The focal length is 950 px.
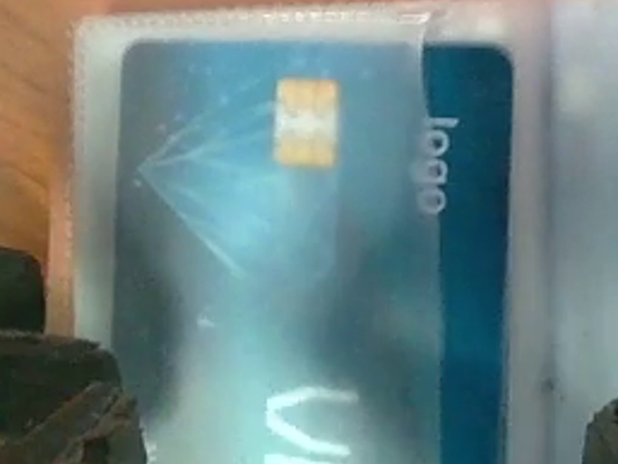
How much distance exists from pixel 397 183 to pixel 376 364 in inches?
0.88

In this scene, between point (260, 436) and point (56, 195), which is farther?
point (56, 195)

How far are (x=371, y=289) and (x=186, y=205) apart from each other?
0.028 meters

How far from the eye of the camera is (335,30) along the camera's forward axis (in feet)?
0.384

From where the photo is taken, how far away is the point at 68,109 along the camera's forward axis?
152mm

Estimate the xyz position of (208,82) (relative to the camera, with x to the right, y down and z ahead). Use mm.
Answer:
(-13, -20, 125)

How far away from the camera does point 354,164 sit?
11.8 cm

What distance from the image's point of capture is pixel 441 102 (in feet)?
0.369

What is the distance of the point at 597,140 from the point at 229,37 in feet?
0.162

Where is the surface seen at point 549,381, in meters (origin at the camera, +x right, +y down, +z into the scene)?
(0.029, 0.017, 0.113)

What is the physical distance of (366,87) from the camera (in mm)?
116

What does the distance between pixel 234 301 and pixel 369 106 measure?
31 mm

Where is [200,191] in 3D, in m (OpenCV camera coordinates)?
(-0.014, -0.006, 0.127)

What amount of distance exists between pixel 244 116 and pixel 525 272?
4.1 cm

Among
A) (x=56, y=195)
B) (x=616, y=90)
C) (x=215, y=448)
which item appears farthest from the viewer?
(x=56, y=195)

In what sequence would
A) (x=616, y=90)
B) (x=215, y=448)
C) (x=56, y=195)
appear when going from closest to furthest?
(x=616, y=90) → (x=215, y=448) → (x=56, y=195)

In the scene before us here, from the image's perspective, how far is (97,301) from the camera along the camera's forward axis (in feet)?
0.450

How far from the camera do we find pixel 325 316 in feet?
0.396

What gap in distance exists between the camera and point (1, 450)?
0.078 meters

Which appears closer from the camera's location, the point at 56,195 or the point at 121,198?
the point at 121,198

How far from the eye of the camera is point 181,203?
12.9 centimetres
